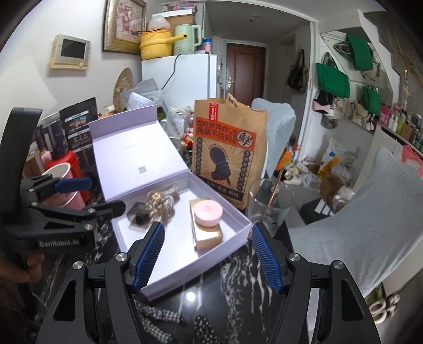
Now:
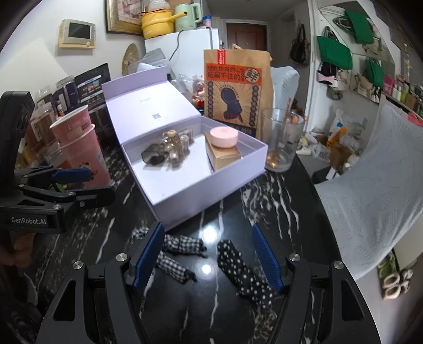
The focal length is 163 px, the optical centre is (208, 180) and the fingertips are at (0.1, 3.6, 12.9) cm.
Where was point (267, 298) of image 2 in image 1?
out of view
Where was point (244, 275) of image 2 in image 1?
out of view
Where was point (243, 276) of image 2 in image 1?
out of view
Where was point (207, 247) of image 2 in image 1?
[187, 318]
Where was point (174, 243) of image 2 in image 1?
[158, 314]
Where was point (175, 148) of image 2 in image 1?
[160, 212]
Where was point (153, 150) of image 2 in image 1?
[138, 207]
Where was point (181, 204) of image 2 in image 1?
[164, 284]
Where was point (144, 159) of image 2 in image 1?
[129, 217]
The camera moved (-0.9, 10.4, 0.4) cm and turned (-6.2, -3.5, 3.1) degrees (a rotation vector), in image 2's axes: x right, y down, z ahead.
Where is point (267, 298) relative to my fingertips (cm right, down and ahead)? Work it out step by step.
Same point in image 1: out of view, so can't triangulate
Estimated depth ≈ 13.2 cm
Right of the camera ≈ 6.3 cm
Down from the camera ≈ 12.6 cm
Offset = (right, down, depth) - fingertips = (6.3, 12.6, 13.2) - (0.1, 3.6, 12.9) = (6.2, 9.0, 0.3) cm
Between the fingers? no
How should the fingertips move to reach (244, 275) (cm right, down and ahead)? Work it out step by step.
Same point in image 1: out of view, so can't triangulate
Estimated depth ≈ 14.9 cm
Right of the camera ≈ 3.9 cm
Down from the camera ≈ 10.1 cm
Offset = (right, down, depth) - fingertips = (3.9, 10.1, 14.9) - (0.1, 3.6, 12.9) = (3.8, 6.5, 2.0) cm
Between the fingers? no
